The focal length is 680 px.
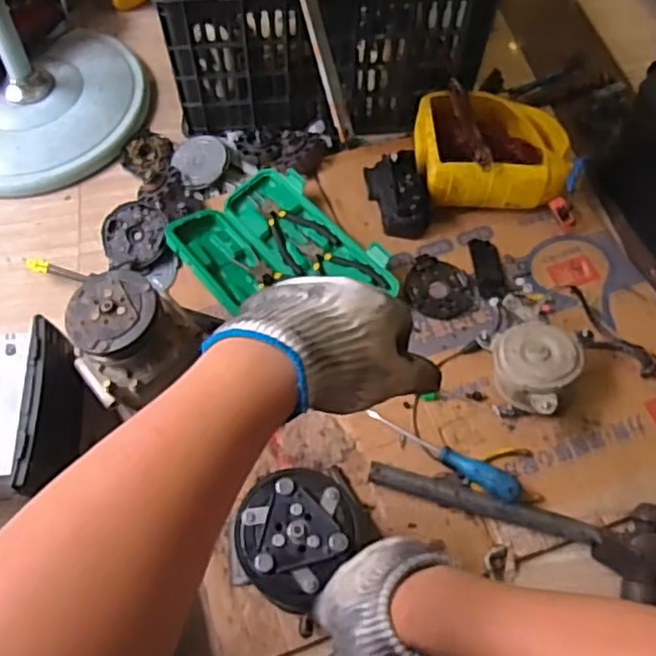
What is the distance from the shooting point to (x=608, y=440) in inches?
35.41

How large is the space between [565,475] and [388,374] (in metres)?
0.57

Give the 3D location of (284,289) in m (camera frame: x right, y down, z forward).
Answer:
(-0.027, -0.024, 0.398)

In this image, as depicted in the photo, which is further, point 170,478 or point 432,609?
point 432,609

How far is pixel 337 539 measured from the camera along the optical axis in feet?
2.08

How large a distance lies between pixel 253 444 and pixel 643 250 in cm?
90.3

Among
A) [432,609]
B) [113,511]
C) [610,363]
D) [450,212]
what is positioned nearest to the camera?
[113,511]

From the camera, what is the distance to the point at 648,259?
1.05 m

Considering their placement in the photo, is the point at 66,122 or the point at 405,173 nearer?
the point at 405,173

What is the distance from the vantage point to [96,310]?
75.1 cm

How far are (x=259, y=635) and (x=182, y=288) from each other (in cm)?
46.9

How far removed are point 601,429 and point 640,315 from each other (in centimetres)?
18.5

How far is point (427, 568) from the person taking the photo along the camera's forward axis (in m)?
0.49

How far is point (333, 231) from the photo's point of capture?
3.292 ft

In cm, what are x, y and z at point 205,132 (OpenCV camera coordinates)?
(-21.2, -33.7, 113.0)

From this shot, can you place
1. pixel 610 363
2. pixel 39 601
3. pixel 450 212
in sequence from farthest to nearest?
pixel 450 212, pixel 610 363, pixel 39 601

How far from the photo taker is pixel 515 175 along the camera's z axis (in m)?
0.99

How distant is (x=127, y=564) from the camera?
279mm

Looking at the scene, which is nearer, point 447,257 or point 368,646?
point 368,646

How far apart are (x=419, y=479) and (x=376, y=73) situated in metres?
0.61

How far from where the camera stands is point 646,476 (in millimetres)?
873

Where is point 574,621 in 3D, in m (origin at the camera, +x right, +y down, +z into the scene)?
(0.137, 0.163, 0.415)

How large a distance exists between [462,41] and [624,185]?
0.34 meters
